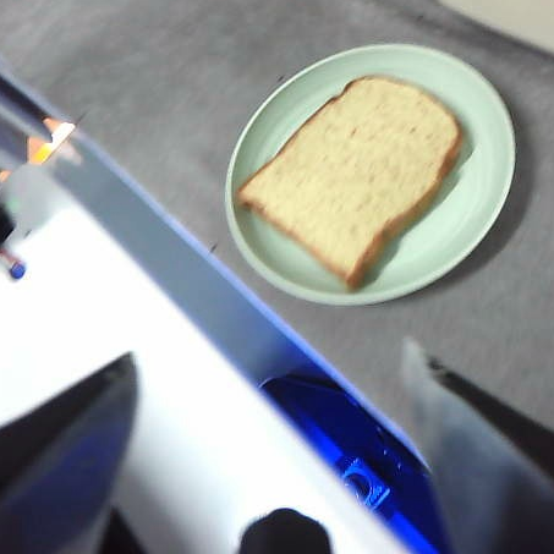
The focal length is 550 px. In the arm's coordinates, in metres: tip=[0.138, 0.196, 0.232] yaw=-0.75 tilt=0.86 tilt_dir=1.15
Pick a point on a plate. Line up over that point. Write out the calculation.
Plate: pixel (471, 196)
Spot straight below the gripper: (404, 453)
Gap right in the picture ≈ 0.059 m
Gap up in the picture ≈ 0.159 m
Picture right, in the arm's axes = (cos(yaw), sin(yaw)) = (cos(-0.75), sin(-0.75)) = (0.732, -0.682)
Picture up, in the arm's axes = (-sin(yaw), cos(yaw)) = (0.682, 0.732)
Move = gap right * picture right + gap up * picture up = 0.059 * (0.732, -0.682) + 0.159 * (0.682, 0.732) = (0.152, 0.076) m
Target = tip + move = (0.138, 0.196) + (0.152, 0.076) = (0.290, 0.272) m
Length of the move = sqrt(0.152^2 + 0.076^2) = 0.170 m
Lined up before the move (within 0.02 m)? 0.170 >= 0.02, so no
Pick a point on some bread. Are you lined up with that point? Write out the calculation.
Bread: pixel (362, 168)
Spot straight below the gripper: (404, 453)
Gap right in the picture ≈ -0.008 m
Gap up in the picture ≈ 0.183 m
Picture right, in the arm's axes = (cos(yaw), sin(yaw)) = (cos(-0.75), sin(-0.75)) = (0.732, -0.682)
Picture up, in the arm's axes = (-sin(yaw), cos(yaw)) = (0.682, 0.732)
Move = gap right * picture right + gap up * picture up = -0.008 * (0.732, -0.682) + 0.183 * (0.682, 0.732) = (0.119, 0.139) m
Target = tip + move = (0.138, 0.196) + (0.119, 0.139) = (0.257, 0.335) m
Length of the move = sqrt(0.119^2 + 0.139^2) = 0.183 m
Lined up (within 0.02 m)? 0.183 >= 0.02, so no
